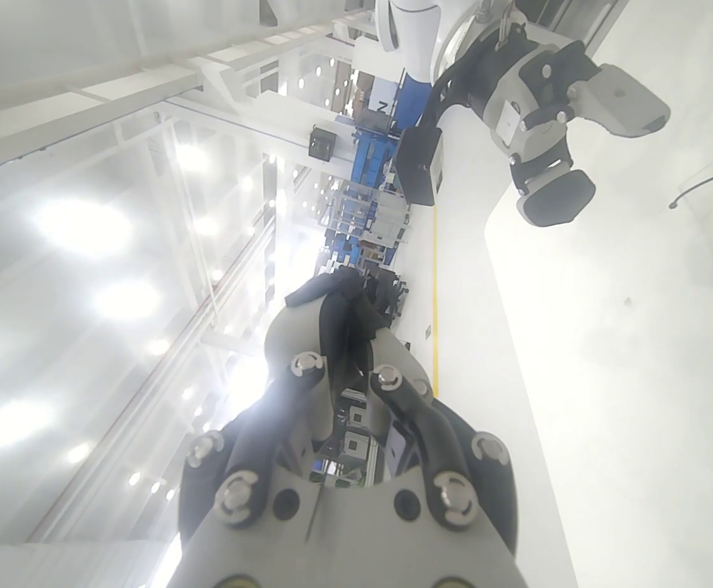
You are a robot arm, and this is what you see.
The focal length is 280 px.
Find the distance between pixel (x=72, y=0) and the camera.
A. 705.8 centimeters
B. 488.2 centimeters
B. 488.2 centimeters
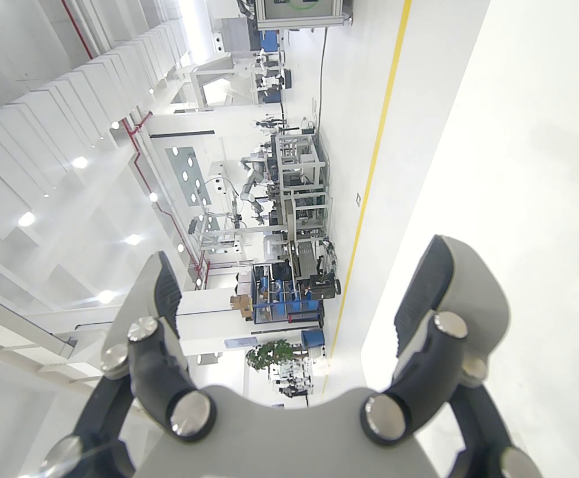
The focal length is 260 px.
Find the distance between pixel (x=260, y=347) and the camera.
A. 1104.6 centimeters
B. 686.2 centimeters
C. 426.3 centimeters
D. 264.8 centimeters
B. 686.2 centimeters
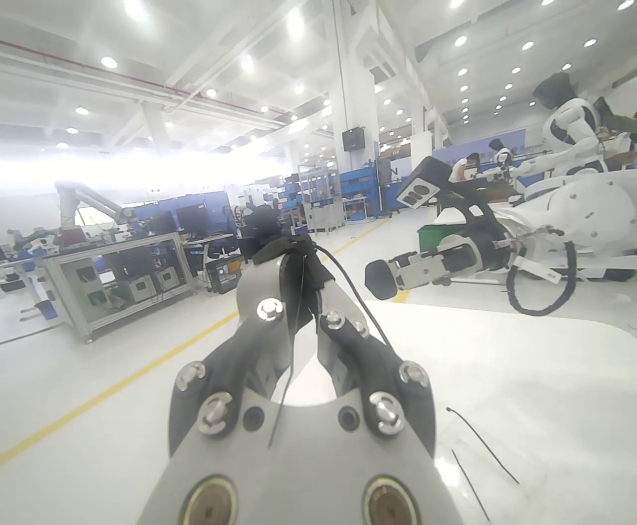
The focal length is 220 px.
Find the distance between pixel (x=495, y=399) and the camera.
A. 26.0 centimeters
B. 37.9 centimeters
B. 37.9 centimeters
